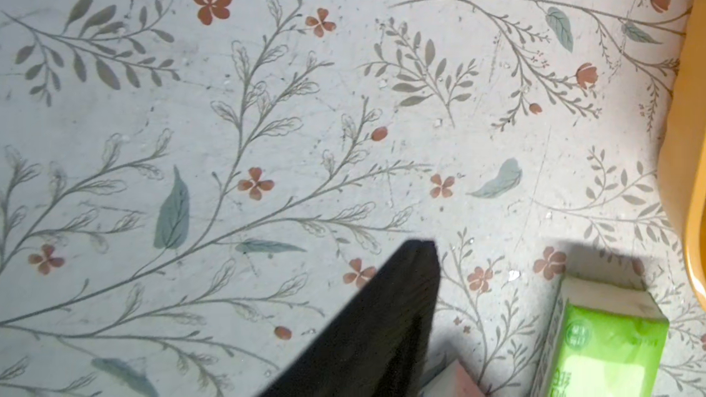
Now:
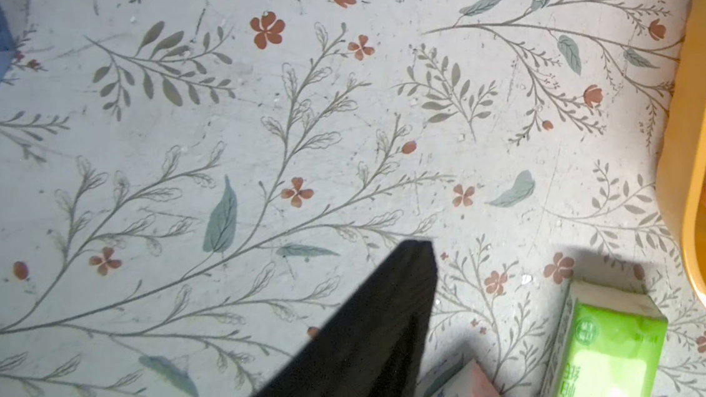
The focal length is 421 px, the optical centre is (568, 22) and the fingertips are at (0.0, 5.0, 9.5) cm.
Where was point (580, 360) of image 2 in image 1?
[570, 366]
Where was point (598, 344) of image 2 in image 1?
[590, 349]
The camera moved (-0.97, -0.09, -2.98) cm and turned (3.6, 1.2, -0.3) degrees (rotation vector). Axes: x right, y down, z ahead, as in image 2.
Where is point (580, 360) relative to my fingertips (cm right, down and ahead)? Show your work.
Same point in image 1: (570, 366)
Lens distortion: small
Corrected for the turn = (570, 366) rotated by (-3.6, -1.2, 0.3) degrees = (559, 413)
Shift in y = 413 - 360 = 53 px
Pixels from centre = 413 - 22 = 391 px
Depth = (focal length * move down - pixels from centre * move ahead) / shift = (421 * (-0.09) - 391 * (-2.98)) / 53 = (-37.89 - (-1165.18)) / 53 = 1127.29 / 53 = 21.3 cm
Right of the camera ≈ 0.6 cm
Down from the camera ≈ 16.1 cm
From the fingertips = (right, down, depth) - fingertips = (0.6, 16.1, 21.3) - (0.0, 5.0, 9.5) = (0.6, 11.1, 11.8) cm
Between the fingers? no
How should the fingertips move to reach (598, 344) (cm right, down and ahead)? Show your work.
Same point in image 1: (590, 349)
Lens distortion: small
Corrected for the turn = (590, 349) rotated by (-3.6, -1.2, 0.3) degrees = (580, 393)
Shift in y = 393 - 344 = 49 px
Pixels from centre = 393 - 22 = 371 px
Depth = (focal length * move down - pixels from centre * move ahead) / shift = (421 * (-0.09) - 371 * (-2.98)) / 49 = (-37.89 - (-1105.58)) / 49 = 1067.69 / 49 = 21.8 cm
Right of the camera ≈ 1.5 cm
Down from the camera ≈ 15.7 cm
From the fingertips = (right, down, depth) - fingertips = (1.5, 15.7, 21.8) - (0.0, 5.0, 9.5) = (1.5, 10.7, 12.3) cm
Between the fingers? no
